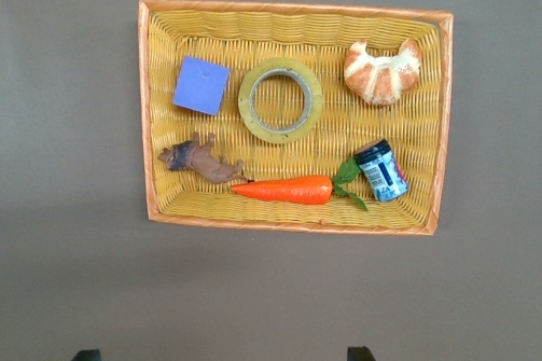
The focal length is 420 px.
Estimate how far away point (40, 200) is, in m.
0.630
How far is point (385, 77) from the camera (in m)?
0.538
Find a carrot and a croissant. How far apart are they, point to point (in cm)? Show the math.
Carrot: pixel (311, 190), depth ≈ 58.5 cm
Croissant: pixel (381, 78), depth ≈ 53.9 cm
Gap across the image ≈ 16.7 cm
Depth gap = 58.5 - 53.9 = 4.6 cm
Distance = sqrt(gap across the image^2 + depth gap^2) = sqrt(16.7^2 + 4.6^2) = 17.3 cm
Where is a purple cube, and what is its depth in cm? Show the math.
Pixel: (202, 82)
Edge pixels: (194, 109), (207, 61)
Apparent size = sqrt((207 - 194)^2 + (109 - 61)^2) = 50 px
Physical size ≈ 6.2 cm
Depth = focal length * physical size / apparent size = 420 * 6.2 / 50 = 52.1 cm
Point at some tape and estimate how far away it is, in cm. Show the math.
Pixel: (290, 67)
Edge pixels: (250, 130), (310, 70)
Apparent size = sqrt((310 - 250)^2 + (130 - 70)^2) = 85 px
Physical size ≈ 11.1 cm
Depth = focal length * physical size / apparent size = 420 * 11.1 / 85 = 54.8 cm
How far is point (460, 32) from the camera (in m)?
0.573
